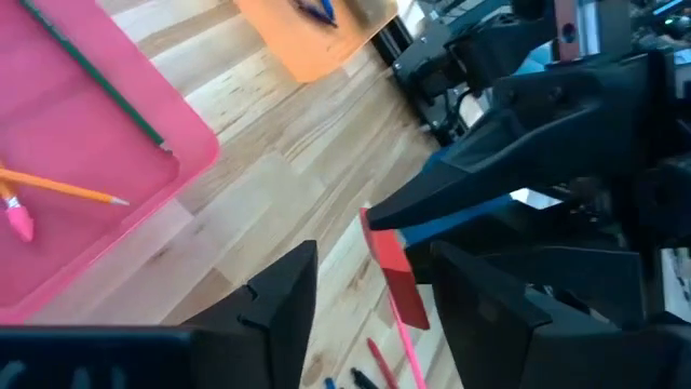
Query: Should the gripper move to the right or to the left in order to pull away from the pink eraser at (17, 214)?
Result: right
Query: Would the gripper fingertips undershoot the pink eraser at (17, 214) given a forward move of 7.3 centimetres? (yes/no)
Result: yes
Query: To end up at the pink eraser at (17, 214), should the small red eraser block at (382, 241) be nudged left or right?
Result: left
